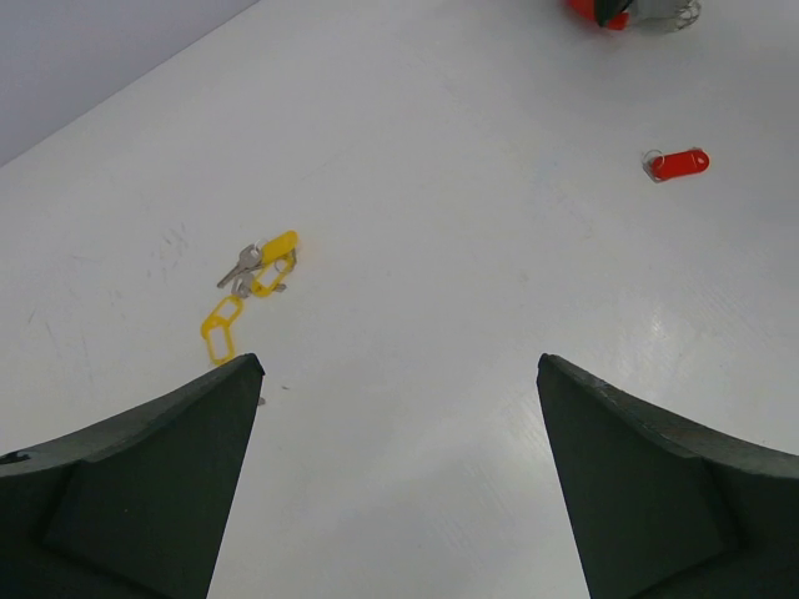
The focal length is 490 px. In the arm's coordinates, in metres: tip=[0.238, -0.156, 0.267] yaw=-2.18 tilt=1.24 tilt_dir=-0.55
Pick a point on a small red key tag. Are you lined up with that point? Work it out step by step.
Small red key tag: pixel (667, 167)
Spot straight below the gripper: (456, 437)
Offset right in the image ≈ 0.195 m
Offset up in the image ≈ 0.227 m
Image right, in the arm's axes = (cos(yaw), sin(yaw)) = (cos(-2.18), sin(-2.18)) = (-0.572, -0.820)
Image up, in the arm's axes = (-sin(yaw), cos(yaw)) = (0.820, -0.572)
Move = offset right × image right + offset up × image up = 0.195 × (-0.572, -0.820) + 0.227 × (0.820, -0.572) = (0.075, -0.290) m
New position = tip + move = (0.238, -0.156) + (0.075, -0.290) = (0.313, -0.446) m
Distance to move = √(0.075² + (-0.290)²) = 0.300 m
Lined up (within 0.02 m)? 0.300 ≥ 0.02, so no
